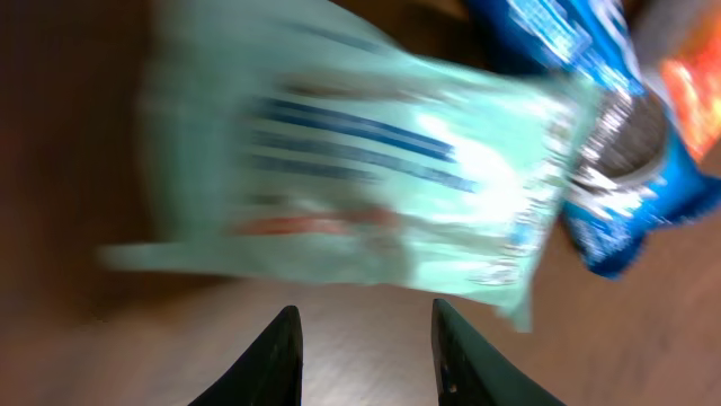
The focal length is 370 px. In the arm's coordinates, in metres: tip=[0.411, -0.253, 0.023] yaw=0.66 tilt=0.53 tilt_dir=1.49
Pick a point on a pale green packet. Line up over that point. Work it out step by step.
Pale green packet: at (358, 164)
Where the gripper would land: (325, 302)
Offset right in the picture ≈ -0.002 m
Offset up in the picture ≈ 0.045 m
Picture right, in the arm's axes = (cos(yaw), sin(yaw)) = (cos(0.66), sin(0.66)) = (0.790, 0.613)
Picture up, in the arm's axes = (-sin(yaw), cos(yaw)) = (-0.613, 0.790)
Move = offset right · picture right + offset up · picture up = -0.002 · (0.790, 0.613) + 0.045 · (-0.613, 0.790) = (-0.029, 0.034) m
Target = tip + move = (0.411, -0.253) + (-0.029, 0.034) = (0.382, -0.219) m
Length of the move = √((-0.029)² + 0.034²) = 0.045 m
Lined up already (within 0.02 m)? 0.045 ≥ 0.02, so no
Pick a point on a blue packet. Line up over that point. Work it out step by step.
Blue packet: at (552, 34)
Where the gripper would land: (325, 302)
Offset right in the picture ≈ 0.061 m
Offset up in the picture ≈ 0.085 m
Picture right, in the arm's axes = (cos(yaw), sin(yaw)) = (cos(0.66), sin(0.66)) = (0.790, 0.613)
Picture up, in the arm's axes = (-sin(yaw), cos(yaw)) = (-0.613, 0.790)
Move = offset right · picture right + offset up · picture up = 0.061 · (0.790, 0.613) + 0.085 · (-0.613, 0.790) = (-0.004, 0.105) m
Target = tip + move = (0.411, -0.253) + (-0.004, 0.105) = (0.407, -0.148) m
Length of the move = √((-0.004)² + 0.105²) = 0.105 m
Lined up already (within 0.02 m)? 0.105 ≥ 0.02, so no
